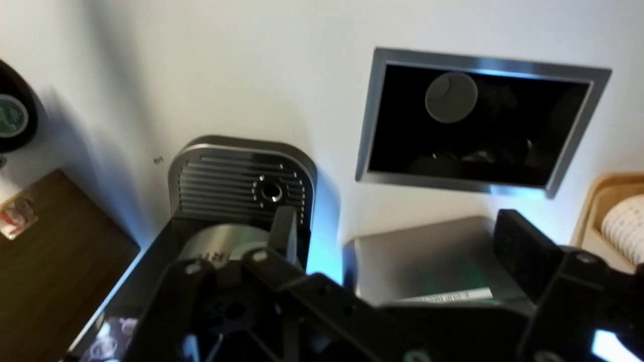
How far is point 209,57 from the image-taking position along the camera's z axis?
454 mm

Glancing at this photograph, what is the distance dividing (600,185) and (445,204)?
0.211 meters

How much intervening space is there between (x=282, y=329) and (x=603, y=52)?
0.516 m

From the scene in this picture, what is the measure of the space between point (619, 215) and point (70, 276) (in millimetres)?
733

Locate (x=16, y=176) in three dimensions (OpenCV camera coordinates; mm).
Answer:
(-458, -8, 550)

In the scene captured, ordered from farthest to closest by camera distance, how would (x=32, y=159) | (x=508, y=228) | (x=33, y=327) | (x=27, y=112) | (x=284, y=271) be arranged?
(x=32, y=159) > (x=27, y=112) > (x=33, y=327) > (x=508, y=228) > (x=284, y=271)

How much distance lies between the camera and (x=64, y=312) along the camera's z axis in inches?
17.98

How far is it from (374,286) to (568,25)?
1.272ft

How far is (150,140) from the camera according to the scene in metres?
0.512

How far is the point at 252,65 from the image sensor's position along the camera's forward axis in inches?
18.01

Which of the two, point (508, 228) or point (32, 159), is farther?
point (32, 159)

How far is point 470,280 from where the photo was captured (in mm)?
452

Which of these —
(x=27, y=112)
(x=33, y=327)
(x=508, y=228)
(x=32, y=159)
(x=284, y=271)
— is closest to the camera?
(x=284, y=271)

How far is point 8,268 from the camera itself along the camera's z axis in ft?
1.386

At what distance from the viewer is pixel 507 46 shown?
438 mm

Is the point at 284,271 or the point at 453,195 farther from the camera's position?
the point at 453,195

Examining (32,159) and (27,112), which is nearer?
(27,112)

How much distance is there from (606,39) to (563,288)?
1.545 feet

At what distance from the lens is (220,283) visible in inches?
4.35

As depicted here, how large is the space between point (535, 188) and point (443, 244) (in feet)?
0.509

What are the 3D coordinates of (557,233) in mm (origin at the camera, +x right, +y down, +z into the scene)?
(355, 78, 563)

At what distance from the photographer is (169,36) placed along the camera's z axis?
1.456ft

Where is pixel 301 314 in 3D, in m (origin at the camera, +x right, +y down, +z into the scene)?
(-0.006, 0.032, 0.090)
